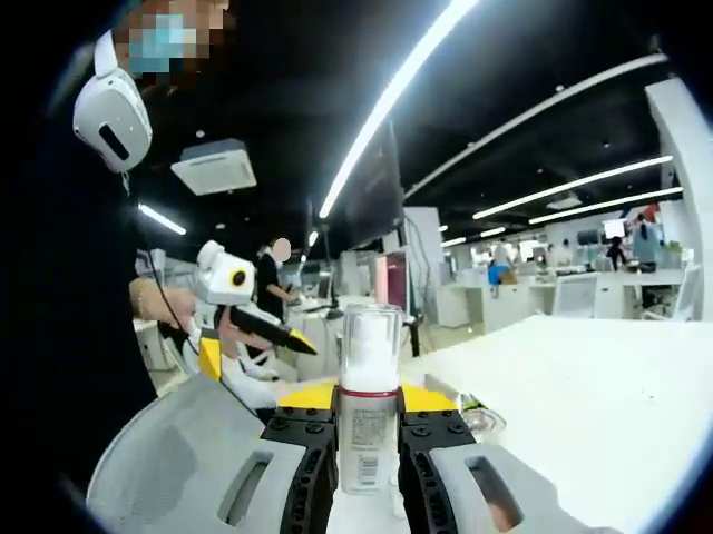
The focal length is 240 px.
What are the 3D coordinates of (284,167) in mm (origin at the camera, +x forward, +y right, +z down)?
(3051, -1270, -1636)

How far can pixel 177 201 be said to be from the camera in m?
2.998

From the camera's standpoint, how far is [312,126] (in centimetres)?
228.2

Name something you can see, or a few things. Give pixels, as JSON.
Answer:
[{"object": "table", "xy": [579, 384]}]

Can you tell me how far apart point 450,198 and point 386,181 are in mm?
4817

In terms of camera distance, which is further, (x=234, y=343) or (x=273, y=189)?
(x=273, y=189)

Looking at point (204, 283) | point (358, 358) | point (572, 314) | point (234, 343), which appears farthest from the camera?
point (572, 314)

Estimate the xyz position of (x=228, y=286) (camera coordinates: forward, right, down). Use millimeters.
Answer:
(268, -185, 12)

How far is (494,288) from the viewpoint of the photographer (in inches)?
108.81

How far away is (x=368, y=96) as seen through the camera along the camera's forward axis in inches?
75.45

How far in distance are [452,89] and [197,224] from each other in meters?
5.279

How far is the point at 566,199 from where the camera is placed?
386.5cm

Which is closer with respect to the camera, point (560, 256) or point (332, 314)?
point (332, 314)

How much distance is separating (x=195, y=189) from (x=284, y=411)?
3.574 m

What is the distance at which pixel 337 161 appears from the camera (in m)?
3.144

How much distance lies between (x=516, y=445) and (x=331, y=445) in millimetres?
359

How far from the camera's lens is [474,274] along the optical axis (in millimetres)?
3422

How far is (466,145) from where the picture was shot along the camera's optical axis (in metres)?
2.896
